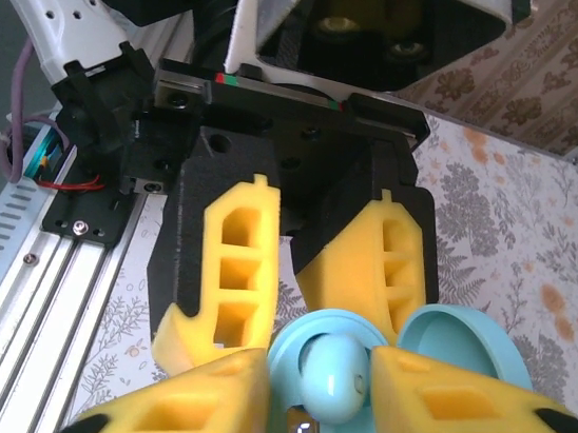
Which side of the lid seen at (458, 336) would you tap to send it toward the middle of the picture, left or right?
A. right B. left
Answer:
A. right
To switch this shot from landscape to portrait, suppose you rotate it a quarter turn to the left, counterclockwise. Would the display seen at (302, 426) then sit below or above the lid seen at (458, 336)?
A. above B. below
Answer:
B. below
